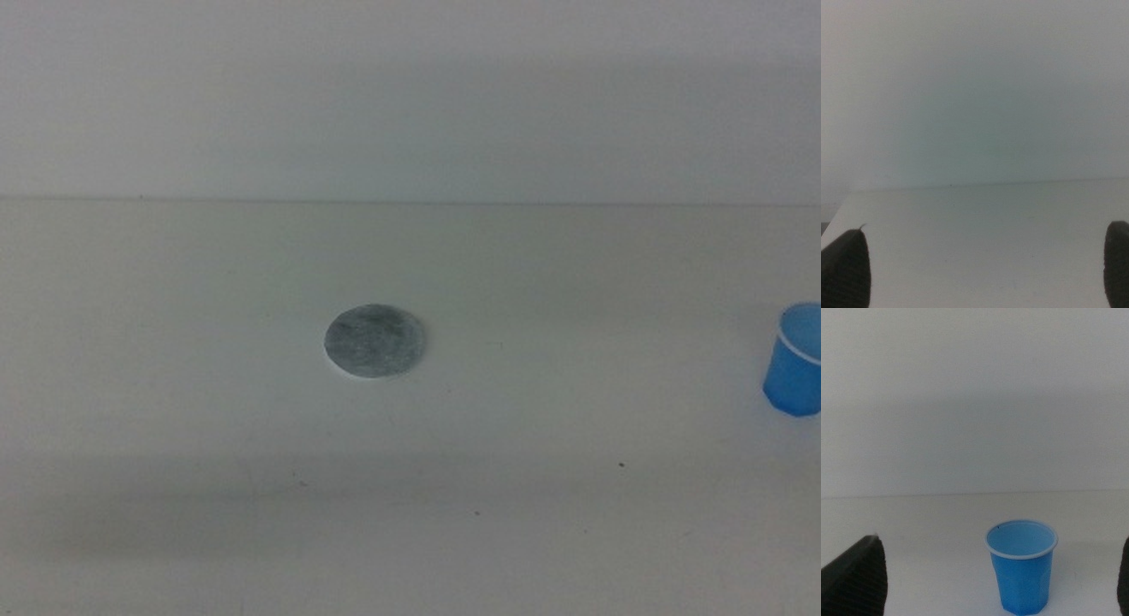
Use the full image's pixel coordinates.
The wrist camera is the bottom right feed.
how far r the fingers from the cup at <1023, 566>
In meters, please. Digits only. 0.241
